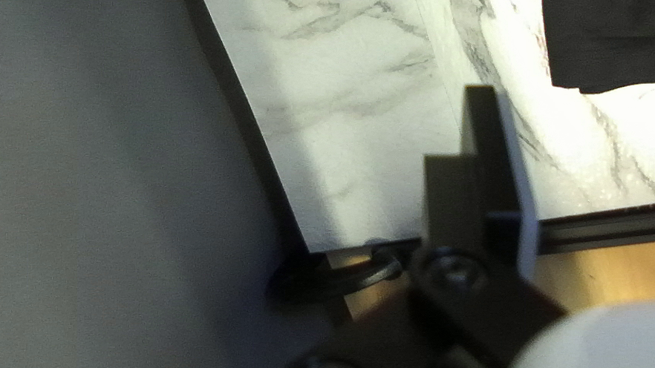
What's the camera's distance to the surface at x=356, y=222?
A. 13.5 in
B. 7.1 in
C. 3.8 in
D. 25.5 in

D

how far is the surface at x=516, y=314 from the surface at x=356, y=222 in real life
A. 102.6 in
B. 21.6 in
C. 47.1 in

B

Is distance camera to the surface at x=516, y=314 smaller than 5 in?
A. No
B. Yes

B

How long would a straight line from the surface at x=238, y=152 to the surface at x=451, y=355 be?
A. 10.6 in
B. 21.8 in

B

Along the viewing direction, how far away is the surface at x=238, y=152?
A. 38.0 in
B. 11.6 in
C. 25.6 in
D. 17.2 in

C

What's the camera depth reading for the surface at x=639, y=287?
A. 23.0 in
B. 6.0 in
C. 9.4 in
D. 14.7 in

A

